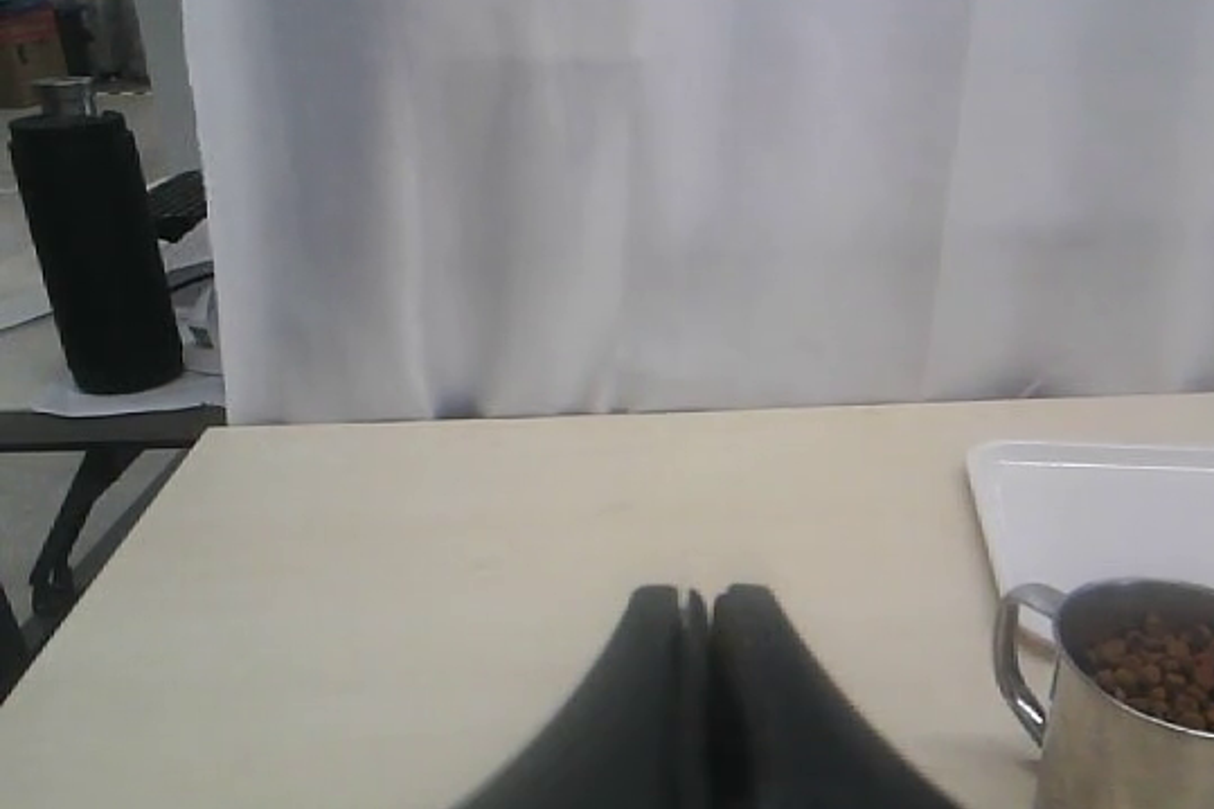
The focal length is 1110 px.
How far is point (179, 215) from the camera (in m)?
1.034
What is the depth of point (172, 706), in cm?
44.7
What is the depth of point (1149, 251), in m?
0.696
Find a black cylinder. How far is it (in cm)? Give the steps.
Pixel: (77, 165)
Opposite edges: (65, 115), (127, 389)
Size in pixels = sqrt((127 - 65)**2 + (389 - 115)**2) = 281 px
Actual size ~ 17.7 cm
Depth = focal length * actual size / size in pixels = 1110 * 17.7 / 281 = 69.9 cm
